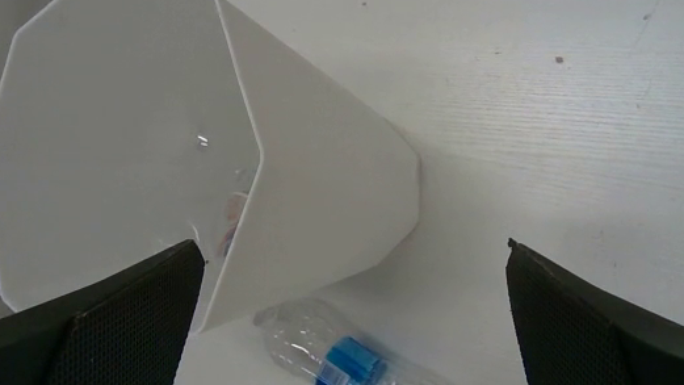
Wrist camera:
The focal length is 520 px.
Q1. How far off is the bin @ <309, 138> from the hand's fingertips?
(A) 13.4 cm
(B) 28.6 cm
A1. A

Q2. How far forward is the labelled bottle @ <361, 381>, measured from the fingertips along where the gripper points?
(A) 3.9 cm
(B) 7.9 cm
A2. B

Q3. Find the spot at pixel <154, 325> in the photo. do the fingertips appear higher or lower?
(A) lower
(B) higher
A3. B

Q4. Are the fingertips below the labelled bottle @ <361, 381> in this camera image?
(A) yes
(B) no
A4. B

